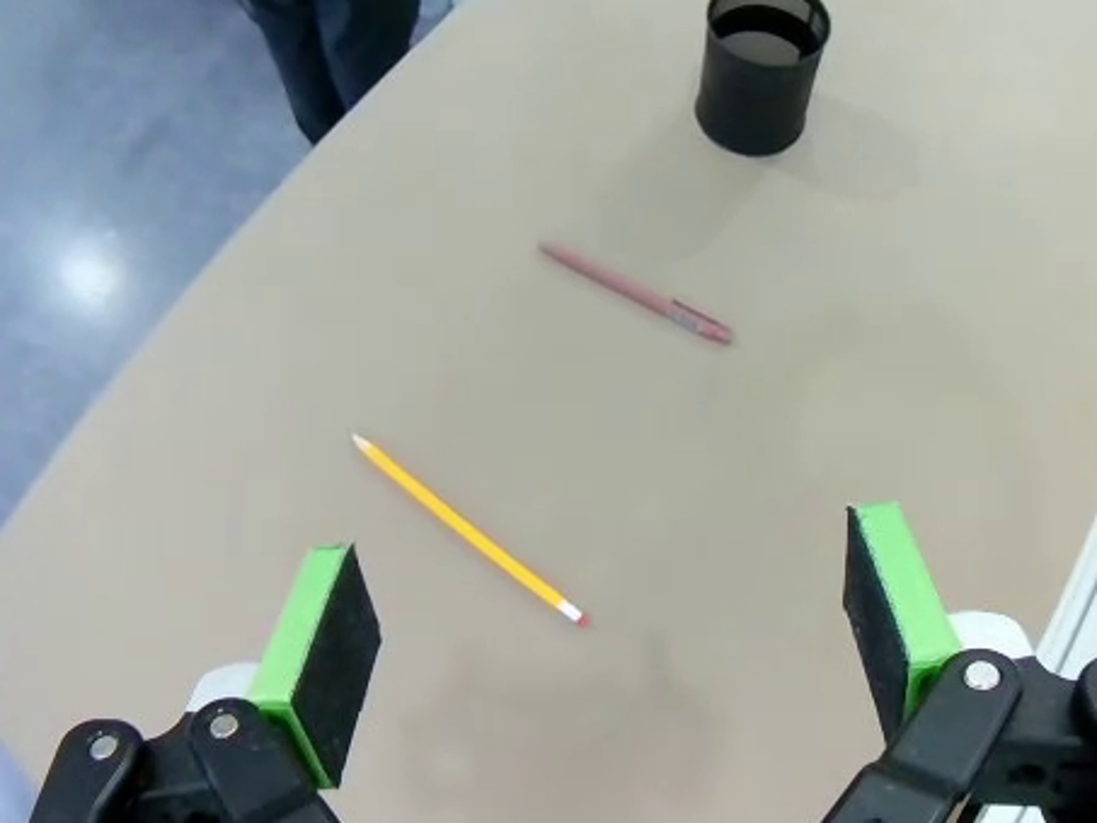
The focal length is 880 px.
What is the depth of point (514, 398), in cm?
54.7
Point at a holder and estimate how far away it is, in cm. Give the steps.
Pixel: (761, 66)
Edge pixels: (703, 52), (814, 79)
Apparent size = √((814 - 703)² + (79 - 52)²) = 114 px
Physical size ≈ 7.5 cm
Depth = focal length · physical size / apparent size = 880 · 7.5 / 114 = 57.9 cm
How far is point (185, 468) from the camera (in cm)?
52.9
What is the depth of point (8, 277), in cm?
167.9
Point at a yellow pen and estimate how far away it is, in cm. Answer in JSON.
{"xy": [466, 531], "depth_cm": 50.4}
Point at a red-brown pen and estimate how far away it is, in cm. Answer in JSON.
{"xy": [638, 294], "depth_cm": 57.2}
